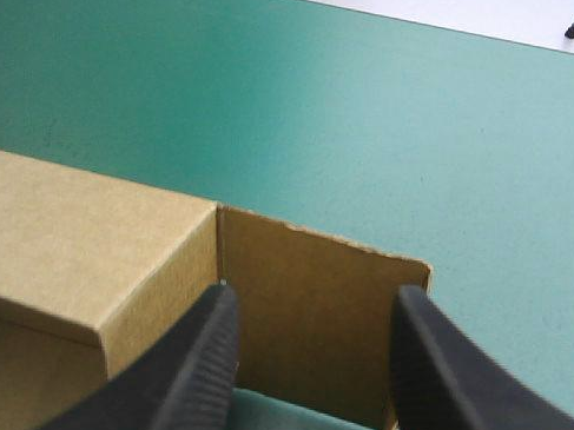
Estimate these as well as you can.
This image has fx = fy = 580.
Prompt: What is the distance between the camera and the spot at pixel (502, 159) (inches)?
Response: Roughly 21.0 inches from the viewpoint.

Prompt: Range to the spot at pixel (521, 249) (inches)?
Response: About 19.0 inches from the camera.

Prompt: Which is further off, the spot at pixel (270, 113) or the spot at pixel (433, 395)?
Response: The spot at pixel (270, 113) is deeper.

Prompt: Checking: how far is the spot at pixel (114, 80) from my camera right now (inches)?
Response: Depth: 23.0 inches.

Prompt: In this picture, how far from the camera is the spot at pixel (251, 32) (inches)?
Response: 24.8 inches or so.

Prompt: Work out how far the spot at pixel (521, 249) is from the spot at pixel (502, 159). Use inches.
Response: Around 3.7 inches.

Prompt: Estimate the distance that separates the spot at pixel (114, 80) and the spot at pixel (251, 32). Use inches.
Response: I'd say 6.1 inches.

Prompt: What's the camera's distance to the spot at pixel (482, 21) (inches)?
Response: The spot at pixel (482, 21) sits about 78.4 inches away.

